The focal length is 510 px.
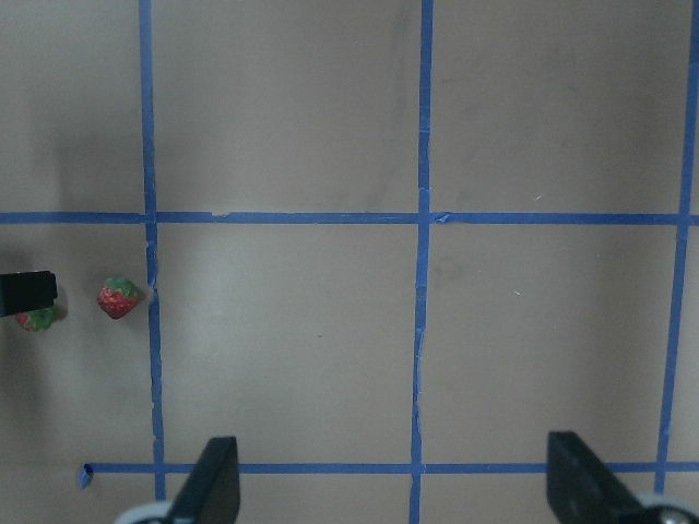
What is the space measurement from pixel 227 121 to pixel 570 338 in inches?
14.48

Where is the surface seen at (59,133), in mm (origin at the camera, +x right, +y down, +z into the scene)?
(-255, -113, 442)

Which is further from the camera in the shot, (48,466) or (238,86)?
(48,466)

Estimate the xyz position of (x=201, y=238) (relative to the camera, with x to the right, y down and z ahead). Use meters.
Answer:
(-0.134, -0.022, 0.456)

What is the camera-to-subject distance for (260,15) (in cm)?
43.0

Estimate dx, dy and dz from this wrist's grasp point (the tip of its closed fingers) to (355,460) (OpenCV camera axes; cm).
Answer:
(-0.8, 13.1, 32.6)

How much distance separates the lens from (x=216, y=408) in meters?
0.478

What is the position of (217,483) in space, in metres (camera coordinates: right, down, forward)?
(-0.033, 0.054, 0.125)

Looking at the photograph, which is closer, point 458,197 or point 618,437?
point 458,197

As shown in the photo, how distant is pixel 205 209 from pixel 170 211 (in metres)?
0.031

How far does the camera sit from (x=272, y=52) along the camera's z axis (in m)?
0.434

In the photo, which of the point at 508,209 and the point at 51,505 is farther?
the point at 51,505

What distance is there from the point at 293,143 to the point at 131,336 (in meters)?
0.231

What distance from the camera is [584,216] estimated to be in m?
0.457

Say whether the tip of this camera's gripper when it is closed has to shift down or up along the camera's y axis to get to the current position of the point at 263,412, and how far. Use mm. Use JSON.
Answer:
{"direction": "down", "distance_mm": 83}

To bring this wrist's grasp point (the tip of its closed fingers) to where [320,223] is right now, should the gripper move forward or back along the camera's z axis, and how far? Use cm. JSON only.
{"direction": "forward", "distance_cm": 29.4}

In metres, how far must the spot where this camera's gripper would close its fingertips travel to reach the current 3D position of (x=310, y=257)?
0.309

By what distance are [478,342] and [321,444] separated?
0.583 ft

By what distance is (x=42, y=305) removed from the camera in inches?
14.91

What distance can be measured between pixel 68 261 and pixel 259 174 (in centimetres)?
19.1

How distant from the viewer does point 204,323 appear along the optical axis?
18.38 inches

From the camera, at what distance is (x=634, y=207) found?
0.456 meters

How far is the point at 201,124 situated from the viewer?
17.40 inches

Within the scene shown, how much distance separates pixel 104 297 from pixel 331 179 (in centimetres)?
22.0

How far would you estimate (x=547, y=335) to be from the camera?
471 mm
